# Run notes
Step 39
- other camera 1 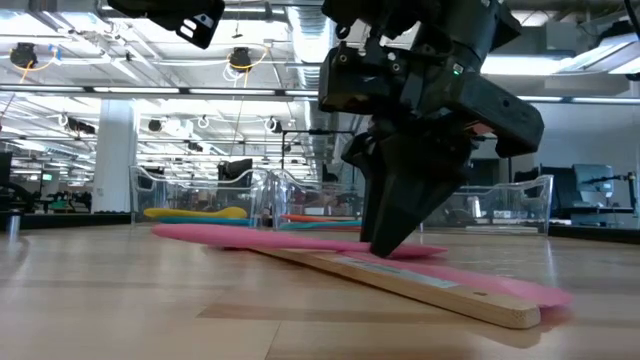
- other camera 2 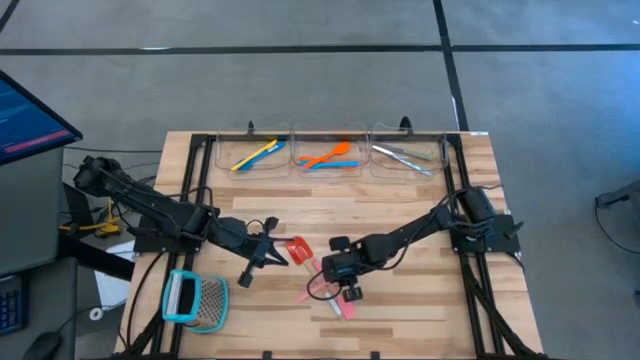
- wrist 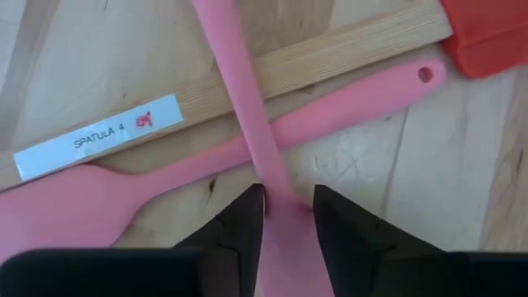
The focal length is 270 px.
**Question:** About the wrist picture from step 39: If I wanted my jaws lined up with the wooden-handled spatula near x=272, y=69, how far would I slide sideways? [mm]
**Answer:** 7 to the left

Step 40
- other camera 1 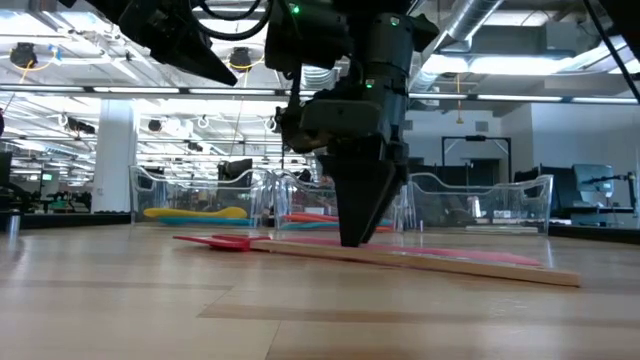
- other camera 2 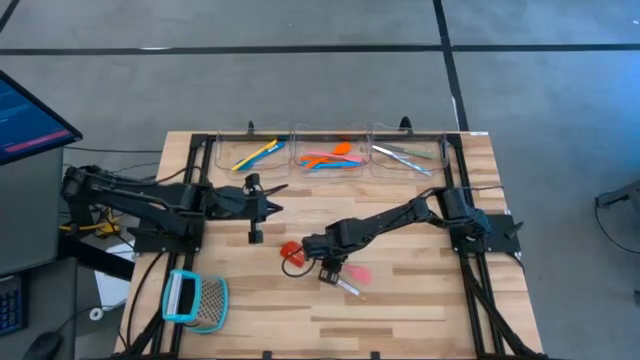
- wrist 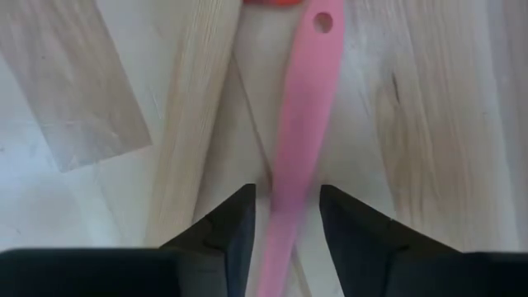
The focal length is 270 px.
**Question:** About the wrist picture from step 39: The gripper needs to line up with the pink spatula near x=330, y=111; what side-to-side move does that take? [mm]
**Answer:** 18 to the right

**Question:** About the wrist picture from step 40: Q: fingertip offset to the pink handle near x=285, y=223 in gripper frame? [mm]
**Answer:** 2 to the left, 13 down, 1 back

